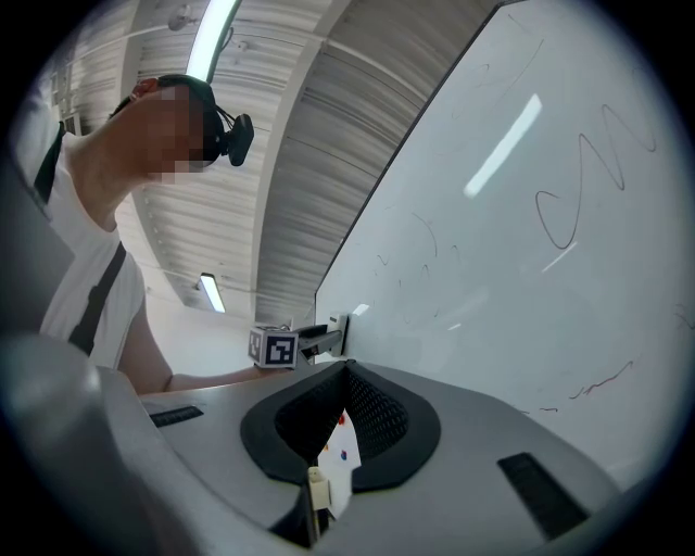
<question>distance camera the surface at (330, 142)
[centimetres] Format: JSON</question>
<answer>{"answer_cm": 126}</answer>
<question>Can you estimate how far the surface at (366, 244) is from the surface at (235, 341)? [centimetres] Format: JSON</question>
<answer>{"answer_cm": 399}</answer>
<question>Can you see whether the surface at (285, 159) or the surface at (366, 244) is farther from the camera? Format: JSON</question>
<answer>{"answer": "surface at (285, 159)"}</answer>
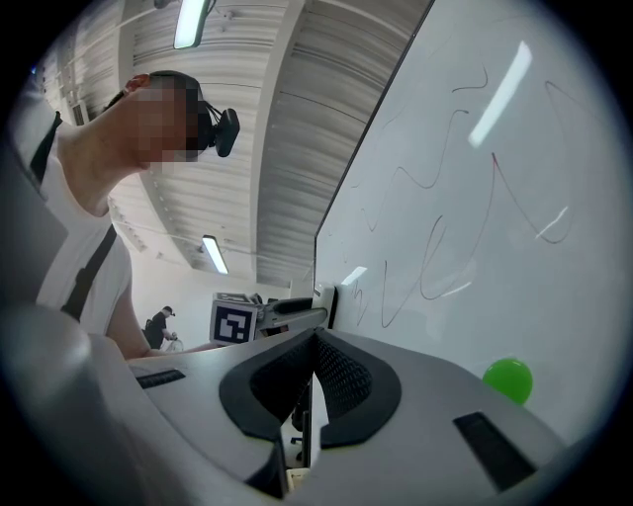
<question>distance camera the surface at (399, 296)
[centimetres] Format: JSON</question>
<answer>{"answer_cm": 14}</answer>
<question>Can you estimate how far the surface at (429, 176) is from the surface at (399, 296)? [centimetres] Format: JSON</question>
<answer>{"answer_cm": 13}</answer>
<question>Can you see whether the surface at (265, 281) or the surface at (427, 322) is farther from the camera? Format: JSON</question>
<answer>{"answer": "surface at (265, 281)"}</answer>
